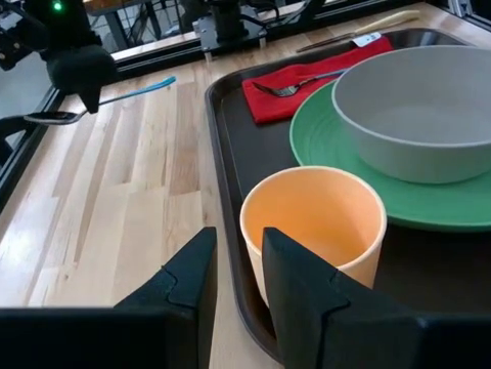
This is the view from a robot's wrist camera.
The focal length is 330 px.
the white bowl at (x=435, y=103) less than 50 cm from the end effector fingertips
(Y/N)
Y
How far is the fingertip position from the orange cup in cm? Number only.
15.1
How far does the hand need to go straight ahead to be even with the fork at (x=280, y=92) in cm? Number only.
39.8
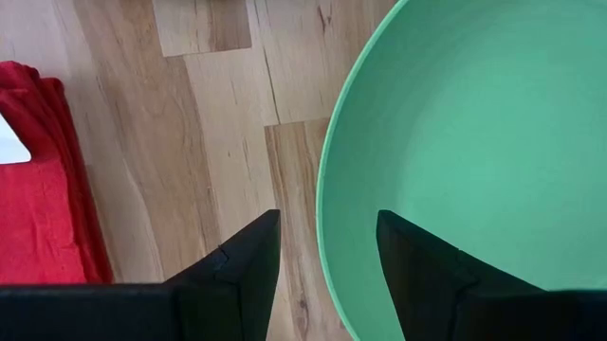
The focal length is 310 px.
the red napkin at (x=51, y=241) less than 9 cm from the end effector fingertips
(Y/N)
N
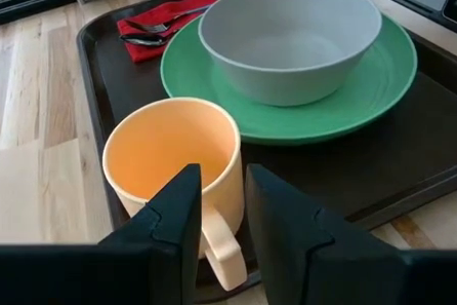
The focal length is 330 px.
the fork less than 60 cm from the end effector fingertips
(Y/N)
Y
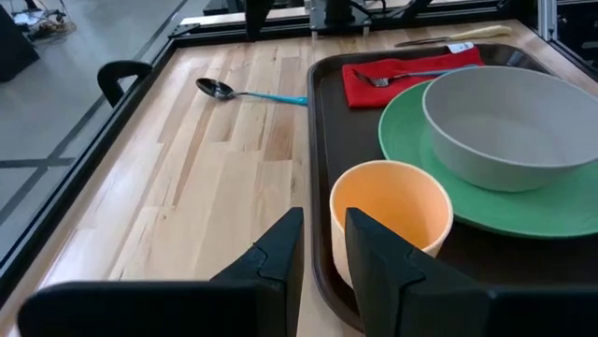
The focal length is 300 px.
the orange cup less than 9.3 cm from the end effector fingertips
(Y/N)
N
